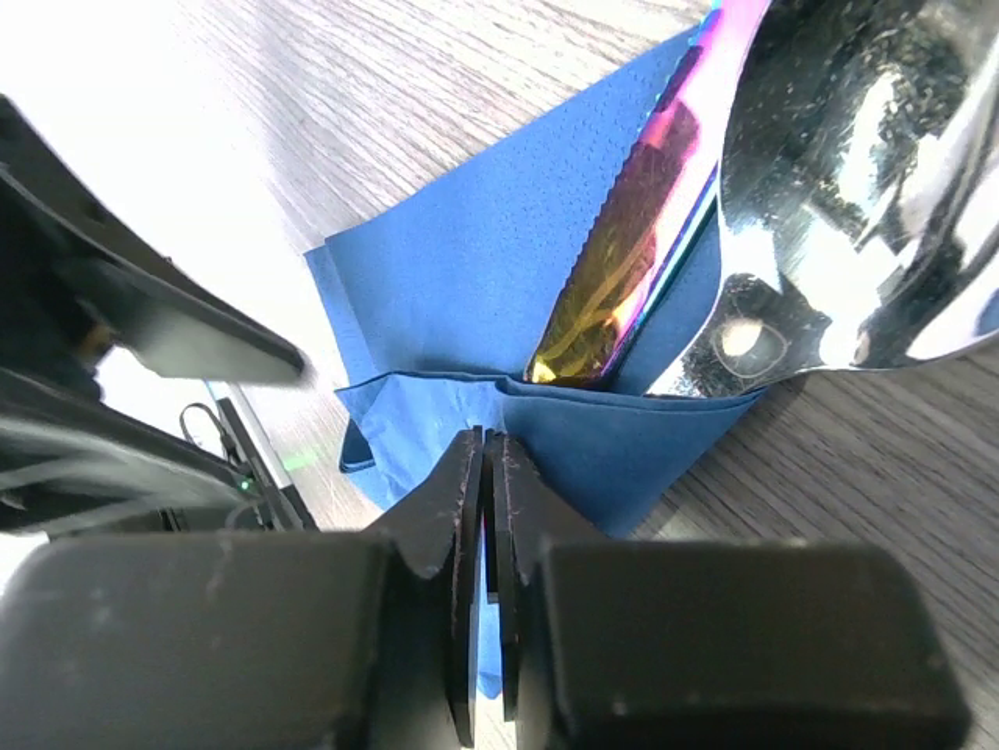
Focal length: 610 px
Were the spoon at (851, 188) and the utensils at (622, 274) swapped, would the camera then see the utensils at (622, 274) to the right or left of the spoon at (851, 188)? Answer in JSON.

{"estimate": "right"}

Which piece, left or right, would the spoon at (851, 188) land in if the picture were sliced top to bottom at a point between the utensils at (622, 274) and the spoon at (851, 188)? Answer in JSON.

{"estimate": "right"}

